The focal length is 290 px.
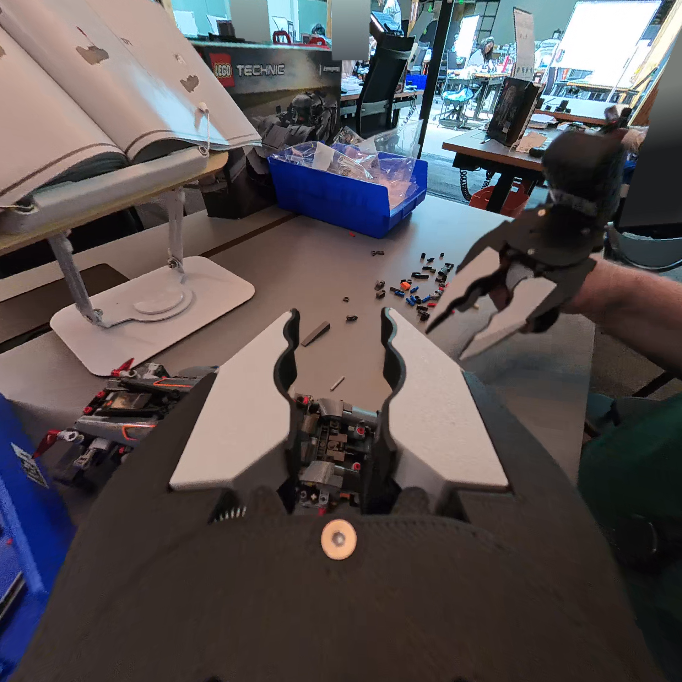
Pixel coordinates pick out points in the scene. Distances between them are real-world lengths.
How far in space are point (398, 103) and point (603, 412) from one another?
12.010 feet

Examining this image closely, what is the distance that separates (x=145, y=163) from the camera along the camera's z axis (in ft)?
0.915

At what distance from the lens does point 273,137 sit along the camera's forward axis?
1.951ft

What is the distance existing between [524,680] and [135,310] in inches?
18.47

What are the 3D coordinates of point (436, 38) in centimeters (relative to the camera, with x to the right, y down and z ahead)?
(41.0, -129.3, 122.4)

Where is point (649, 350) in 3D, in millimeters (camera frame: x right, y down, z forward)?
(332, 10, 308)

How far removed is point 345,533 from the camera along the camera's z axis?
5.1 cm

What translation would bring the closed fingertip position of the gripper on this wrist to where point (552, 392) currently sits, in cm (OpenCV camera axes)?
(24.8, 7.6, 18.4)

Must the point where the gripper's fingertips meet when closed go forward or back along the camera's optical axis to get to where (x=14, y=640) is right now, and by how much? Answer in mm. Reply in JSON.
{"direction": "forward", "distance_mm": 27}

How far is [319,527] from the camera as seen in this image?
5.1cm

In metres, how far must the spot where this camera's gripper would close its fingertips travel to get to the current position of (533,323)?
0.218

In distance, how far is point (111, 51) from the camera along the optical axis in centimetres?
28.4

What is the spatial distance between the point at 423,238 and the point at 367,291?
23.2 centimetres

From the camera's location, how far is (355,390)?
12.79 inches

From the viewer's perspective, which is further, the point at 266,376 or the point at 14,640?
the point at 14,640

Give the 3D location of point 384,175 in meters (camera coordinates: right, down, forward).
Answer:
(0.097, -0.372, 0.643)

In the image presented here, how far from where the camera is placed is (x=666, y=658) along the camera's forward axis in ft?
0.520

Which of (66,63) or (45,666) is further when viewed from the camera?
(66,63)

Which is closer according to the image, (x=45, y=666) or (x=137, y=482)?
(x=45, y=666)

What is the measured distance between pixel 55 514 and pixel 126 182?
0.903 ft

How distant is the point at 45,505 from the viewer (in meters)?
0.195

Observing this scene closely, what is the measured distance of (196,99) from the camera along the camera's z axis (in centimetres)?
37.0

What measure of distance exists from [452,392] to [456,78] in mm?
6668

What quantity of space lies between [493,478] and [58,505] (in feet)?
1.007

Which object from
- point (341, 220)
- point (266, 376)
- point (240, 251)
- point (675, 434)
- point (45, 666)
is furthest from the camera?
point (341, 220)

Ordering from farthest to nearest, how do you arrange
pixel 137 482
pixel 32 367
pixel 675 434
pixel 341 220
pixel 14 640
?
pixel 341 220
pixel 32 367
pixel 675 434
pixel 14 640
pixel 137 482

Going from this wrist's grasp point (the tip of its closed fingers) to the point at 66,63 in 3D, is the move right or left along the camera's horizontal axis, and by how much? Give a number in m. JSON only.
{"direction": "left", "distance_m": 0.235}
